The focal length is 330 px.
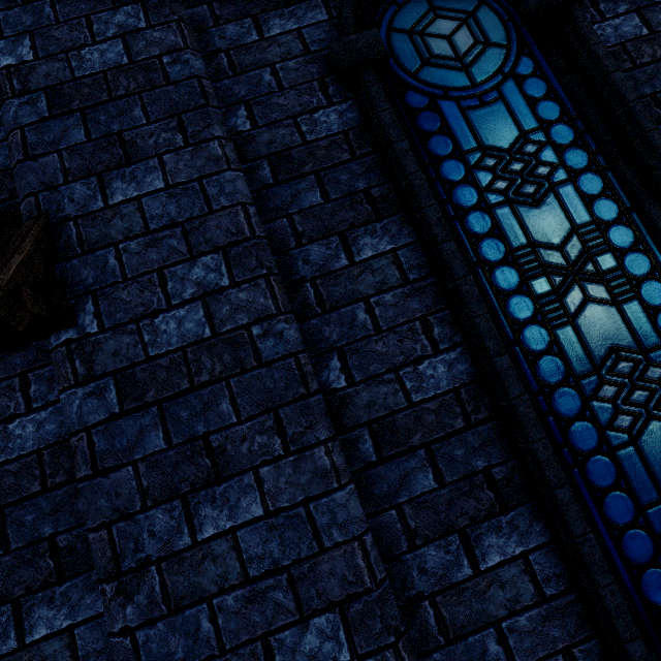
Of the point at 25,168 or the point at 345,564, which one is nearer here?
the point at 345,564

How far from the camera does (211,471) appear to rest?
130 centimetres

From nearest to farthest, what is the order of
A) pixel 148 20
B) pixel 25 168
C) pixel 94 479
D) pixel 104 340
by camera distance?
pixel 94 479
pixel 104 340
pixel 25 168
pixel 148 20

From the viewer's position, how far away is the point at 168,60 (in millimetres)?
1672

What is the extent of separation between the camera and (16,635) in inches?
53.9

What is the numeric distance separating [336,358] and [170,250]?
2.95 feet

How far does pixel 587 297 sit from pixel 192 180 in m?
2.03

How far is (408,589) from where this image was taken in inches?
55.6

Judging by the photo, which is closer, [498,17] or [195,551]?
[195,551]

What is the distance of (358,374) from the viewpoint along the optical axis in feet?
5.21

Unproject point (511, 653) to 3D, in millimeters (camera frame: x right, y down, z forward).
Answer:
(751, 1337, 1369)

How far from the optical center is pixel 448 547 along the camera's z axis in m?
1.44

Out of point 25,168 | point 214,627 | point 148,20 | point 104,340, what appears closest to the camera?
point 214,627

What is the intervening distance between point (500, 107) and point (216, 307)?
1.95 meters

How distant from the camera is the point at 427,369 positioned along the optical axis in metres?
1.59

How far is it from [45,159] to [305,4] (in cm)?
173

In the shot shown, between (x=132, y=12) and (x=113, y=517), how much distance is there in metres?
2.43

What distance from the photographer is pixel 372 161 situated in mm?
1809

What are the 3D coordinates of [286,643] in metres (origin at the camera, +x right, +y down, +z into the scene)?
(-0.16, 1.13, 1.19)

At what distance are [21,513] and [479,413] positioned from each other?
211 cm

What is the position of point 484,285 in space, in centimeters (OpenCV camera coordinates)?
(80, -23, 170)

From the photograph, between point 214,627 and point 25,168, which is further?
point 25,168

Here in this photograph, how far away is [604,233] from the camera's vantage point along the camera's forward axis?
1.76 m
